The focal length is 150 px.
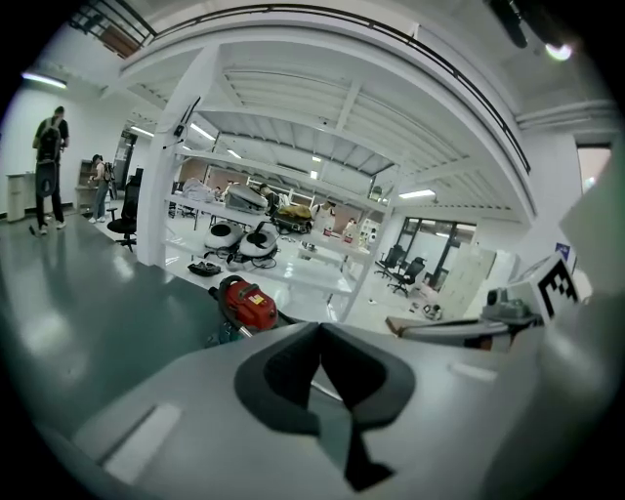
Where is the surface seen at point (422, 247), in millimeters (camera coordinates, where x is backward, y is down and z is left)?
(-4318, -84, -3594)

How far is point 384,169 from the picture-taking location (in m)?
1.322

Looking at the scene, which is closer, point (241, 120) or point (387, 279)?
point (241, 120)

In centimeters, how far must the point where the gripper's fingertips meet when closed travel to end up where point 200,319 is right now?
116.4

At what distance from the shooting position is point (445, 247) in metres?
3.593

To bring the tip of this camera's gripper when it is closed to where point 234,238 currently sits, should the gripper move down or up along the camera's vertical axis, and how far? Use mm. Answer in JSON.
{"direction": "up", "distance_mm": 159}

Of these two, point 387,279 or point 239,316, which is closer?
point 239,316

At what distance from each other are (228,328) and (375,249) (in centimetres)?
115.2

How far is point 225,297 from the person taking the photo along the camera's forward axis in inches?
23.87

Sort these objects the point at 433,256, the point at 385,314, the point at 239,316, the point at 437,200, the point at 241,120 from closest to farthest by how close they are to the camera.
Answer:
the point at 239,316, the point at 241,120, the point at 385,314, the point at 437,200, the point at 433,256

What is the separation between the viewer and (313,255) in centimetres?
186.1

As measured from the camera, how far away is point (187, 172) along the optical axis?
12.192 feet

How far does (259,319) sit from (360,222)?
58.01 inches

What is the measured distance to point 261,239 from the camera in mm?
1223

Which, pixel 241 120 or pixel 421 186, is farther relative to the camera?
pixel 421 186

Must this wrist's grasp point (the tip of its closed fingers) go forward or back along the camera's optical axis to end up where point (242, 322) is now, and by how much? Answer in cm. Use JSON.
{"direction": "forward", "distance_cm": 50.3}

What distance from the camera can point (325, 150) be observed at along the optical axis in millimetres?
1390

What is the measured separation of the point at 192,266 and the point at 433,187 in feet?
16.243

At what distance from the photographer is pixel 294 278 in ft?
3.995

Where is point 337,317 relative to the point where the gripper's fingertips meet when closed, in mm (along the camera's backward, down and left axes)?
(-1515, 744, -249)

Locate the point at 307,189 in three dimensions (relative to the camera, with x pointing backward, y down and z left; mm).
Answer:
(-1592, -682, 94)

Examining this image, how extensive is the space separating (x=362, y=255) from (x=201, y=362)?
1.221 meters

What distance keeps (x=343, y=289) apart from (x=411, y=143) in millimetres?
2590

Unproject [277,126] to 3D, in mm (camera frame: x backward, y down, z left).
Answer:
(-1080, -1122, 341)

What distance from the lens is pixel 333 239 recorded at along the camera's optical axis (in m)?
1.232

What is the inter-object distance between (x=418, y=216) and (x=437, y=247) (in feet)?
4.244

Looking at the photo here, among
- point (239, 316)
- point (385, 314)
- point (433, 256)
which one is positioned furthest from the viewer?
point (433, 256)
